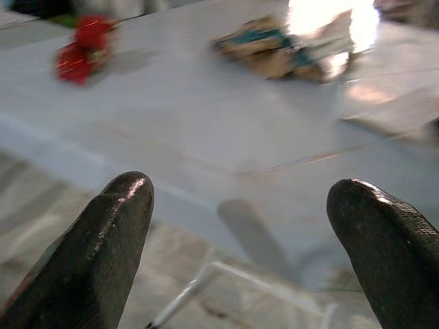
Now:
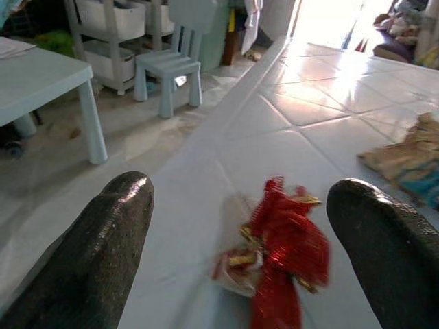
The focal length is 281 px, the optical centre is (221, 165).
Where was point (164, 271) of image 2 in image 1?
[21, 53]
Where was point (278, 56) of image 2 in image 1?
out of view
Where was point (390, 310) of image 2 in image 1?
on the gripper
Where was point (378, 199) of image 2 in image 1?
on the gripper
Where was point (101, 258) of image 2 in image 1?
on the gripper
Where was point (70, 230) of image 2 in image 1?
on the gripper
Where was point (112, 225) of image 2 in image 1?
on the gripper
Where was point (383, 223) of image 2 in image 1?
on the gripper
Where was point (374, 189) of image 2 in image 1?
on the gripper
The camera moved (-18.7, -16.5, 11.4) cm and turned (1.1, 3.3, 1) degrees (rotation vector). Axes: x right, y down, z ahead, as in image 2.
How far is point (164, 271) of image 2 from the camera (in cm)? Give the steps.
Match in image 1: (21, 53)
Lens distortion: small
Without the rotation = (21, 53) rotated by (-1.1, -3.3, -1) degrees = (-5, 58)
Disparity in y = 58 - 271 = -213 px
Pixels from centre = 58 - 165 = -107 px
Depth = (focal length * move down - pixels from centre * move ahead) / disparity = (281 * (-16.5) - (-107) * 11.4) / (-213) = (-4636.5 - (-1219.8)) / (-213) = -3416.7 / (-213) = 16.0 cm
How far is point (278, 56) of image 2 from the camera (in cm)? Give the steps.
Match in image 1: out of view, so can't triangulate
Estimated depth ≈ 53.2 cm
